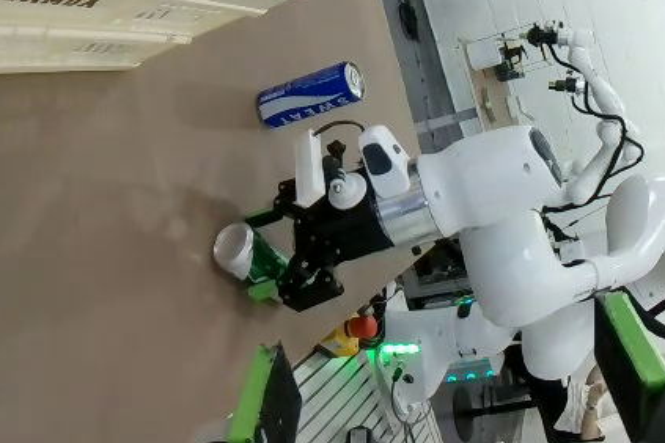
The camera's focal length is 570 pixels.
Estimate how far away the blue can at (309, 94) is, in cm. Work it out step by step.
Physical span ≈ 13.8 cm
Edge pixels: (258, 112), (360, 78)
Span in pixels = √((360 - 258)² + (112 - 78)²) = 108 px
Depth = focal length · physical span / span in pixels = 570 · 13.8 / 108 = 72.8 cm
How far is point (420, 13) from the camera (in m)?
4.511
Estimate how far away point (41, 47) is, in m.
0.358
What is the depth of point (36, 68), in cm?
39.0
